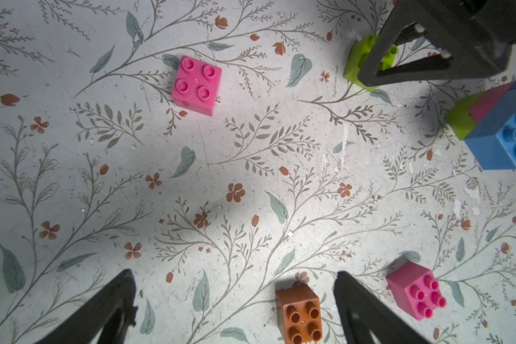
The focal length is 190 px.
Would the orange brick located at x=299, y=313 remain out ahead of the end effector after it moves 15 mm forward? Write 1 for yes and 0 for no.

1

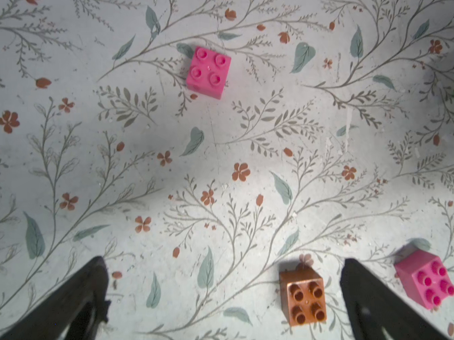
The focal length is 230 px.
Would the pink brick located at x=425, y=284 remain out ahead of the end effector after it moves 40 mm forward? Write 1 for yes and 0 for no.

1

